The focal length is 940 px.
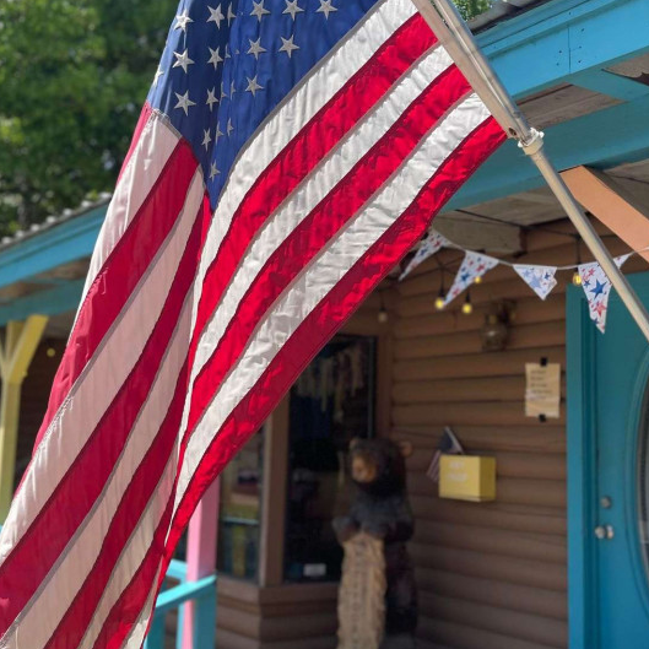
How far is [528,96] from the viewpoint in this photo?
2.75m

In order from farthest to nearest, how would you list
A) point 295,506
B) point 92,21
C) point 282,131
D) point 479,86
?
point 92,21
point 295,506
point 282,131
point 479,86

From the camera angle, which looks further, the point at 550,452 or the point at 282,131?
the point at 550,452

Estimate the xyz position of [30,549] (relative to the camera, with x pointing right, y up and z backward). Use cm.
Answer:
(-69, -52, -222)

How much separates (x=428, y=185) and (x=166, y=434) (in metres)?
0.87

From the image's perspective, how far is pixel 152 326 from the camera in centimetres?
228

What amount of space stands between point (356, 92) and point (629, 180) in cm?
166

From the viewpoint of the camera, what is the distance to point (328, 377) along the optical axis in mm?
6369

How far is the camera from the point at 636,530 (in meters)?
4.50

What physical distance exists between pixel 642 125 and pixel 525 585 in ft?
10.3

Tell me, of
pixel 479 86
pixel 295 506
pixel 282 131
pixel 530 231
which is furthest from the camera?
pixel 295 506

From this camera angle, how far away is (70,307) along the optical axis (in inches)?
259

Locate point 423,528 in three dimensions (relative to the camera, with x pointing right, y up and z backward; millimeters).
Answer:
(620, -1269, -5874)

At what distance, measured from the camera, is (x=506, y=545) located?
207 inches

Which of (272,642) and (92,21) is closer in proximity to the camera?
(272,642)

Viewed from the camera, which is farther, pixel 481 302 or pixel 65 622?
pixel 481 302

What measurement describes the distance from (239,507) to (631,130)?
4.40m

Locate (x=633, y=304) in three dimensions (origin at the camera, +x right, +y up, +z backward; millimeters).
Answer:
(683, 43, -2069)

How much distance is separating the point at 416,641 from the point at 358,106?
4.01 m

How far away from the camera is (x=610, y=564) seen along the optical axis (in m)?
4.60

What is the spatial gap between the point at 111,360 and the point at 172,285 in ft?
0.77

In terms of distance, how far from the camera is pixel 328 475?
6322 millimetres

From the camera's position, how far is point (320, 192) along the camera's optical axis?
2.27m
